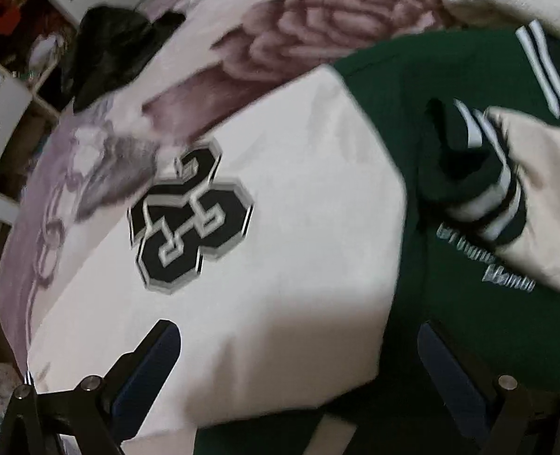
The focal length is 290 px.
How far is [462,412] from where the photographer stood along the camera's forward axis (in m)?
0.066

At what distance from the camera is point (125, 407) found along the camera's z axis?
0.065 meters

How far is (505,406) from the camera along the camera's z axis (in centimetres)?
4.9

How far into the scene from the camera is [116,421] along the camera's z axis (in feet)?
0.192

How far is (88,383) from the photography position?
6.6 centimetres

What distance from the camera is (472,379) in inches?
2.56

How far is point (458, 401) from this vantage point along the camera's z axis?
2.74 inches
